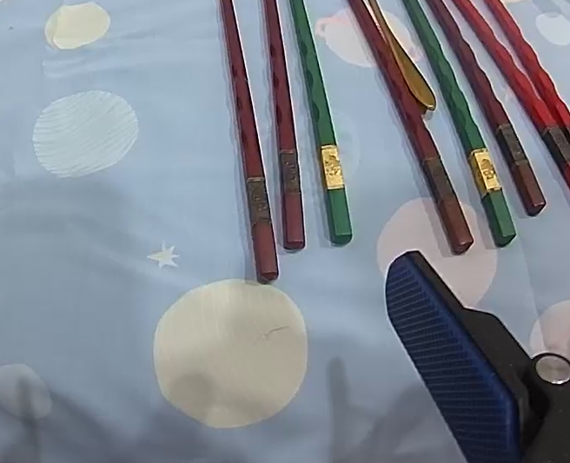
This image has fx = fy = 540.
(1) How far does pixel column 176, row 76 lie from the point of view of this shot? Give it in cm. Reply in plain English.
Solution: 23.2 cm.
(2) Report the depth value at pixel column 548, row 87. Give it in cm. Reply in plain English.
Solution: Close to 22.4 cm.
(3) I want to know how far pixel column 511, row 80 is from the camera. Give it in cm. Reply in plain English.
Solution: About 22.9 cm.
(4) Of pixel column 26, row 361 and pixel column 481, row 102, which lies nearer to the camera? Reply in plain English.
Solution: Pixel column 26, row 361, it seems.
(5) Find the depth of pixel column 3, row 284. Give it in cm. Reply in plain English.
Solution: Close to 18.8 cm.
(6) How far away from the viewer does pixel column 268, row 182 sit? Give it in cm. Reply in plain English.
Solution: It's roughly 21.0 cm from the lens.
